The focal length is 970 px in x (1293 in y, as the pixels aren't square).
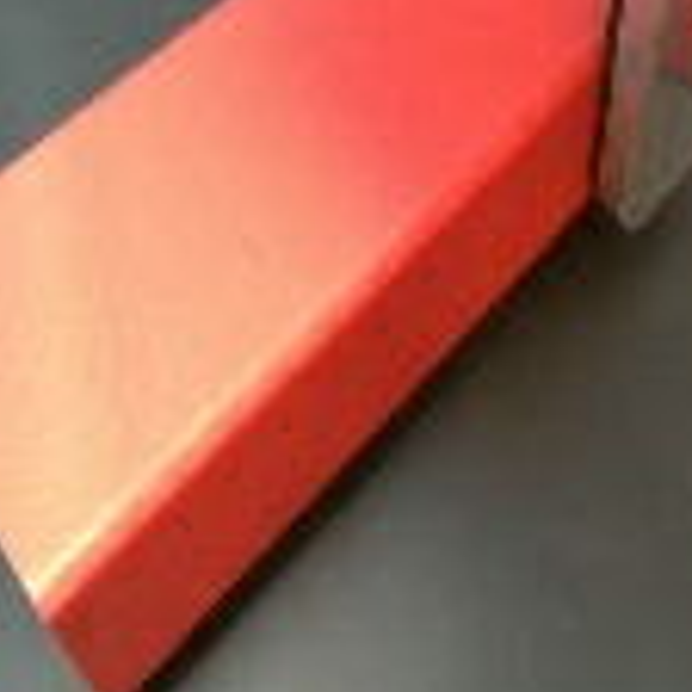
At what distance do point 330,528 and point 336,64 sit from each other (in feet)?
0.148

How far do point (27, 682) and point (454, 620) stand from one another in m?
0.052

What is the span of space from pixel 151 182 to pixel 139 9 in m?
0.059

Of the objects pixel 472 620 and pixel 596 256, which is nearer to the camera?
pixel 472 620

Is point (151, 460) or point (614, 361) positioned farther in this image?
point (614, 361)

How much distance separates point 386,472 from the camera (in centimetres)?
13.1

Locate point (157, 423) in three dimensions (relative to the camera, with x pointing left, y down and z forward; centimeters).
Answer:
(2.0, 0.6, 10.7)

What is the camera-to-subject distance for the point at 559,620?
0.121m

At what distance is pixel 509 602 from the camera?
123mm

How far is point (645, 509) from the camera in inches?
4.96

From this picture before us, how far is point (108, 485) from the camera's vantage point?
0.104m

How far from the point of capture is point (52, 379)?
0.361 feet

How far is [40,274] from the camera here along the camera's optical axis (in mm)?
116

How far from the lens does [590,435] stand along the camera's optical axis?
13.1 cm

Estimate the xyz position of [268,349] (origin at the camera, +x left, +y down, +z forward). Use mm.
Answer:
(8, 0, 109)

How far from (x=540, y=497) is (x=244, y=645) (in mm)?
40

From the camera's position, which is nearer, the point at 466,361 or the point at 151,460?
the point at 151,460

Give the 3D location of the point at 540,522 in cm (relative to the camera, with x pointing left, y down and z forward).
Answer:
(-2.6, 1.7, 12.7)

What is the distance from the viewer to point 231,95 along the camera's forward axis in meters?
0.125
